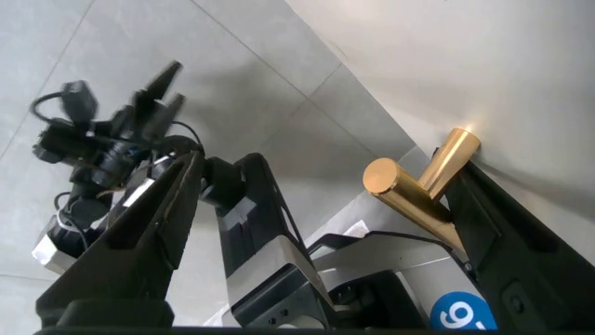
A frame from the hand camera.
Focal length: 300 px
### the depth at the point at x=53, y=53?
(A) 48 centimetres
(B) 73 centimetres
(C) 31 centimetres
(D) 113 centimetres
A

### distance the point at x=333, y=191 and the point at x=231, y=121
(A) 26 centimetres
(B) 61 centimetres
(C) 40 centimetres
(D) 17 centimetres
C

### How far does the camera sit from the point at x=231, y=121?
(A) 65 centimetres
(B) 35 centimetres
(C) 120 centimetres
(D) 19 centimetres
A

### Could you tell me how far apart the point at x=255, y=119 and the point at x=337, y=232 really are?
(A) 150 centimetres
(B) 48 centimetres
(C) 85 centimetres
B

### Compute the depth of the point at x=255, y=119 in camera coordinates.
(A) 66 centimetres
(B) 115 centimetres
A

